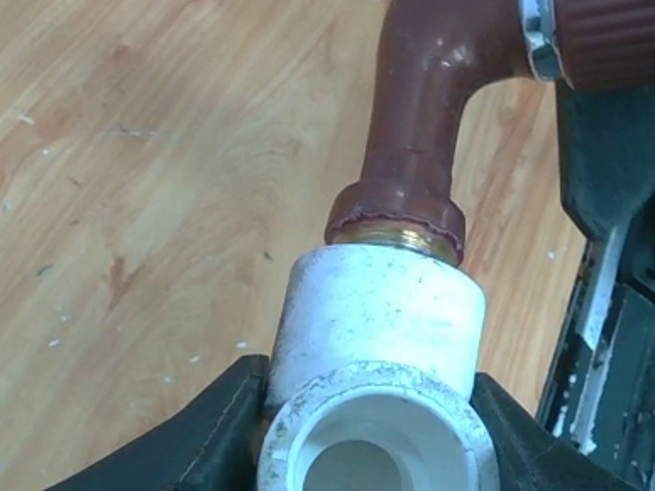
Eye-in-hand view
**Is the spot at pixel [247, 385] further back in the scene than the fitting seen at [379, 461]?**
Yes

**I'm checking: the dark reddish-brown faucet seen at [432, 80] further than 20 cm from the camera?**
No

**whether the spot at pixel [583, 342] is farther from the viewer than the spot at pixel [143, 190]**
Yes

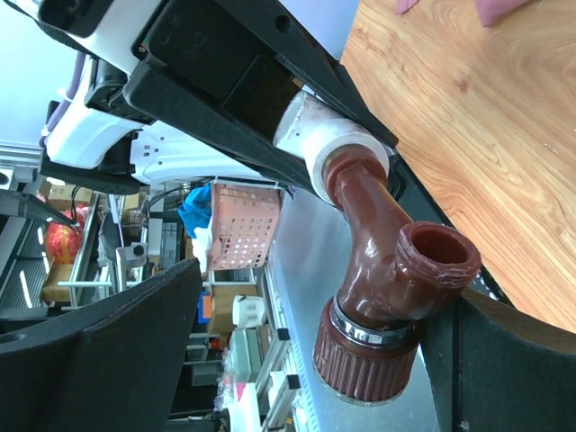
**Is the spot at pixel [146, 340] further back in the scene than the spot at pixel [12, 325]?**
No

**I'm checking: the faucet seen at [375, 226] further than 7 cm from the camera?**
Yes

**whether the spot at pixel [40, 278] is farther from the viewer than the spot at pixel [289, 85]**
Yes

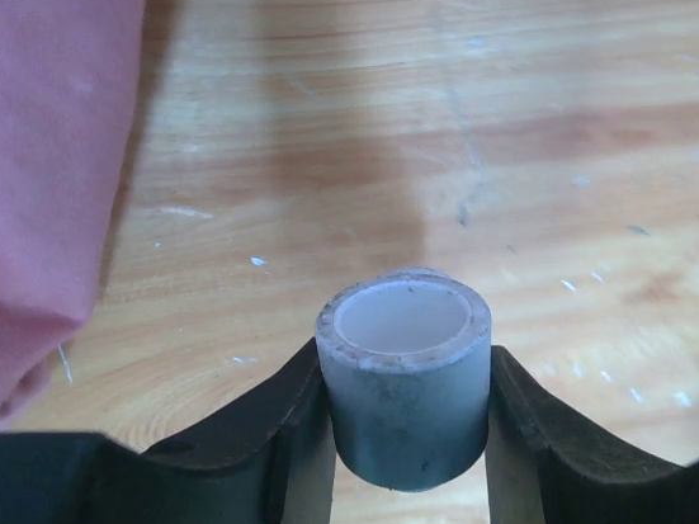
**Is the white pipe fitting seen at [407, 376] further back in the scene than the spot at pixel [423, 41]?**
No

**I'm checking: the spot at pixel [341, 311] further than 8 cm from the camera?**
Yes

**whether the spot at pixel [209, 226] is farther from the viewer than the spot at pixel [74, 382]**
No

